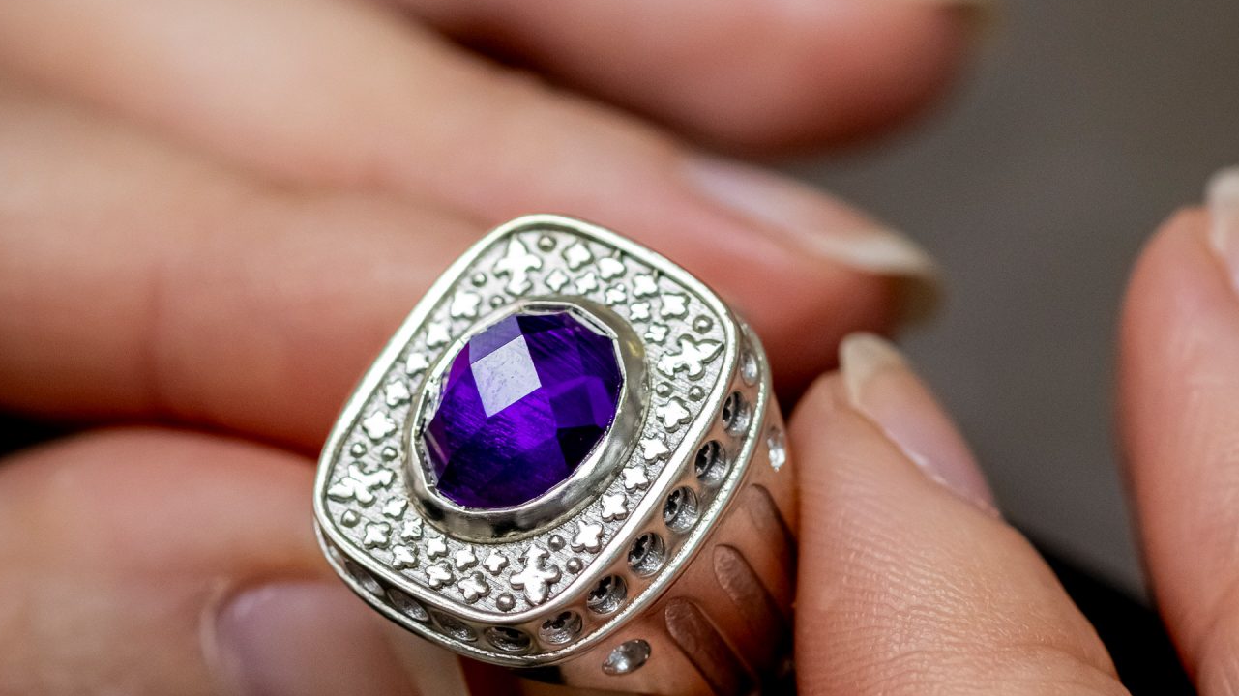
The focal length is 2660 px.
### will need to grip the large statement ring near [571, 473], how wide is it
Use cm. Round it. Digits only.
2

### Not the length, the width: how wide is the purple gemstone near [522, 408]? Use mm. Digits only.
11

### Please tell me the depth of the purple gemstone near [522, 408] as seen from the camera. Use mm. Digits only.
127

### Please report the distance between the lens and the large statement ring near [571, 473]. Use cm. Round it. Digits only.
13

